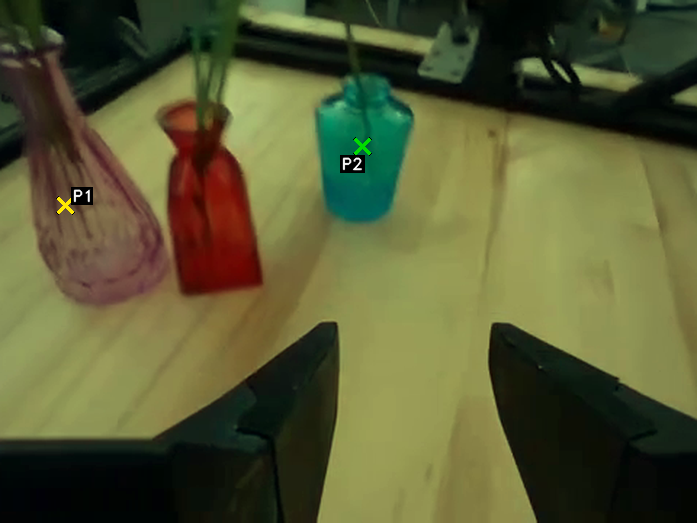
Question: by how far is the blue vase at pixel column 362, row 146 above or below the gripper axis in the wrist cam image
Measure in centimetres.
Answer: up: 2.3 centimeters

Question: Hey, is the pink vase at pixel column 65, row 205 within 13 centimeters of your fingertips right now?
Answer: no

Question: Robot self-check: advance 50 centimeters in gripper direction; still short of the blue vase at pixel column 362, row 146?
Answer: no

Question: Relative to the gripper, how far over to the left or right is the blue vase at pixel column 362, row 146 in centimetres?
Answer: left: 2.1 centimeters

